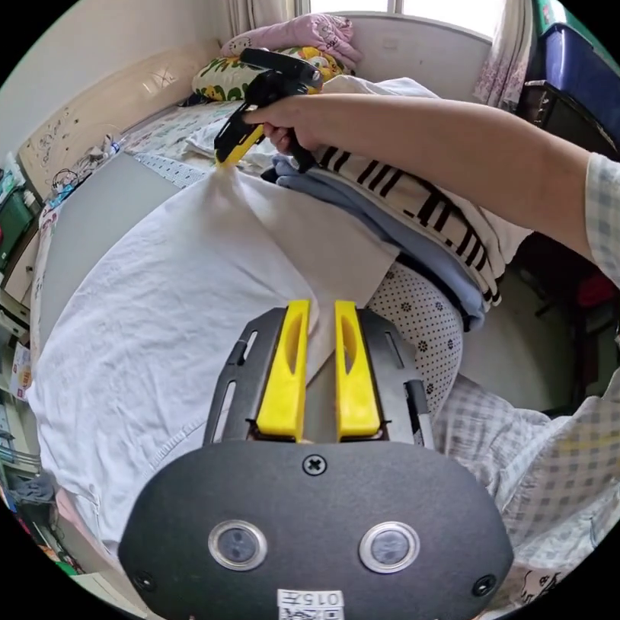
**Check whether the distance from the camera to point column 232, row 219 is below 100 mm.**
No.

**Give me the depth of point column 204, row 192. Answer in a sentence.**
The depth is 360 mm.

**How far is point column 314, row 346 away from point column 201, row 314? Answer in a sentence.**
The distance is about 141 mm.

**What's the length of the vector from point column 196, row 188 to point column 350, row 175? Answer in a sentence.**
That's roughly 321 mm.

